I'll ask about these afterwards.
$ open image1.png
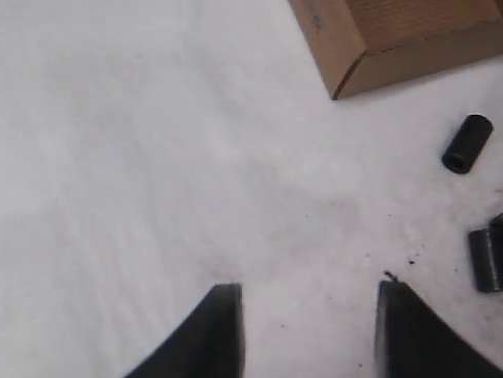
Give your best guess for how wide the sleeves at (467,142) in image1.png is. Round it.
2 cm.
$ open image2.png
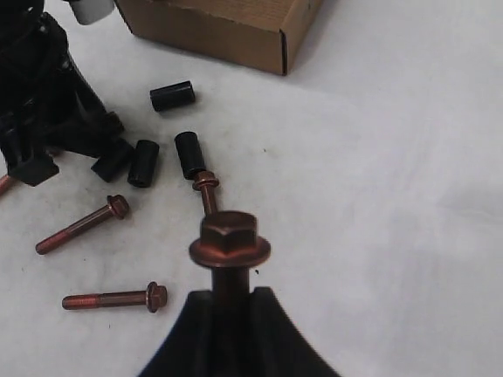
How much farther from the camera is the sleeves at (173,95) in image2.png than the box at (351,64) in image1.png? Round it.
4 cm.
